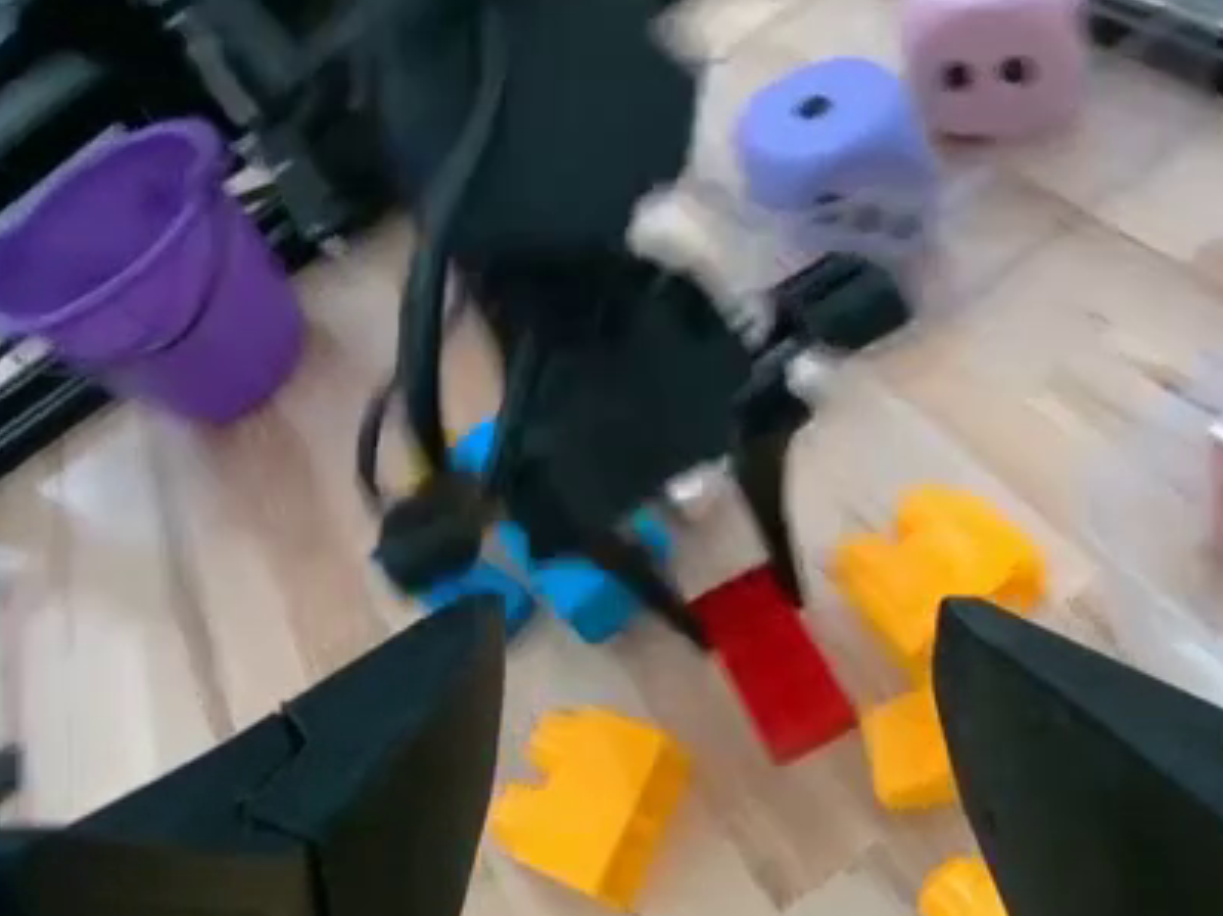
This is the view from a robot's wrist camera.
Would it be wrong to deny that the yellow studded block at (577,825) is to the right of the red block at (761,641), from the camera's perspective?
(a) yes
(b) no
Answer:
b
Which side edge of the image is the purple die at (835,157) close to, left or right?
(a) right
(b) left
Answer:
a
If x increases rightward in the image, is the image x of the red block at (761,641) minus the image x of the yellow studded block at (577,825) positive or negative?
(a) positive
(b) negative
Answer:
a
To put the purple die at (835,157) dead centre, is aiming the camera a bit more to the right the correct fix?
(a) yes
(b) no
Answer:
a
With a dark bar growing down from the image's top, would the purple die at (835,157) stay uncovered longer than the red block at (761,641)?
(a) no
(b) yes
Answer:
a
